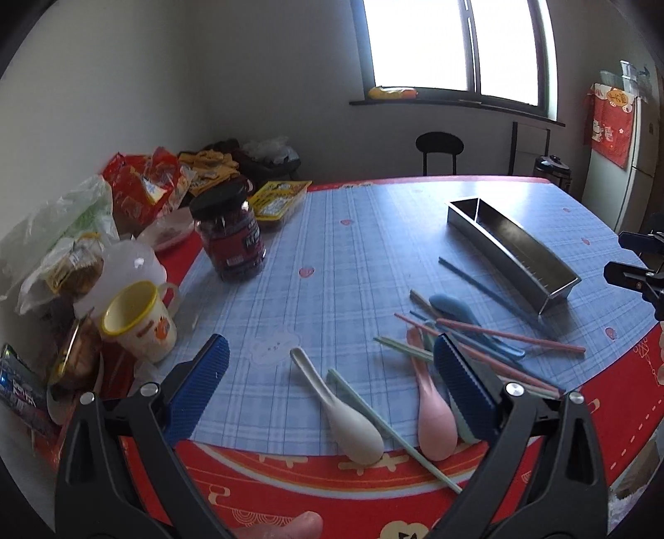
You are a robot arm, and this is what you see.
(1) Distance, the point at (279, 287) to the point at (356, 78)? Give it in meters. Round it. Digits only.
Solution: 1.21
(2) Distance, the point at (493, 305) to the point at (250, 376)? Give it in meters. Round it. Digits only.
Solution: 0.32
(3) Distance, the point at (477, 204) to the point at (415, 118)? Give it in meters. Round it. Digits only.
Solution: 0.98
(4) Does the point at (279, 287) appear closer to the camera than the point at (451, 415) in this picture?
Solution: no
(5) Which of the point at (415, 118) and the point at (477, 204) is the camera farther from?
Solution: point at (415, 118)
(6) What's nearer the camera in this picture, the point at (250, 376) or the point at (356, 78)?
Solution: point at (250, 376)
